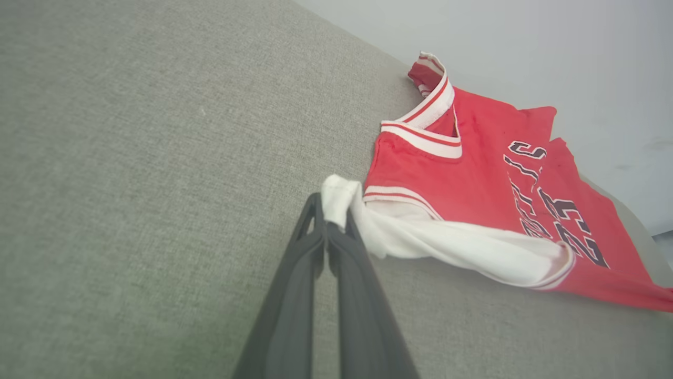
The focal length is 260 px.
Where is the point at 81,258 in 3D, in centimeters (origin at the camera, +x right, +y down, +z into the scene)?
(-11.2, 3.5, 10.9)

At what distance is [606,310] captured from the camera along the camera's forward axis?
24.6cm

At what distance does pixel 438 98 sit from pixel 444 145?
4.7 cm

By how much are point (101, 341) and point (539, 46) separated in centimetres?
68.8

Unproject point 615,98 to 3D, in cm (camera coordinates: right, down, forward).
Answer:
(60.3, -17.3, 51.8)

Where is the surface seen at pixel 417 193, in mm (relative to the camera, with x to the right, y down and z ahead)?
(62, 11, 194)

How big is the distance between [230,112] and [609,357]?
15.45 inches

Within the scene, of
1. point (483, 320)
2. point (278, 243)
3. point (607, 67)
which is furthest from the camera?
point (607, 67)

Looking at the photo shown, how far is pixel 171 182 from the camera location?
139mm

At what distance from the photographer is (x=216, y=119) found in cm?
17.1

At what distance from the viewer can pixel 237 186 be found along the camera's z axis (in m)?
0.153

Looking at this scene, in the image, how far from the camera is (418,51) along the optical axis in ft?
1.685

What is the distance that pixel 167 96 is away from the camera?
167 mm

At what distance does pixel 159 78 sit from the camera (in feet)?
0.564

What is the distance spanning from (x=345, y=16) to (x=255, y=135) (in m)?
0.424

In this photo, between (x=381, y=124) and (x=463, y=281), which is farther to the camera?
(x=381, y=124)

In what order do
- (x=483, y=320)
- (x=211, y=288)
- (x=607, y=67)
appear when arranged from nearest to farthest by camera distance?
(x=211, y=288)
(x=483, y=320)
(x=607, y=67)

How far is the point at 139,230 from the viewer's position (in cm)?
12.2

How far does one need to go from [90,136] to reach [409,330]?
212 millimetres

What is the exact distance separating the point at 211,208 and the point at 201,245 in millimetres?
21

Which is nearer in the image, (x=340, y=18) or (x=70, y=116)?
(x=70, y=116)

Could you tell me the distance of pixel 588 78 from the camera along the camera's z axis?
49.9 cm

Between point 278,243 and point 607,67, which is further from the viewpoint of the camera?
point 607,67
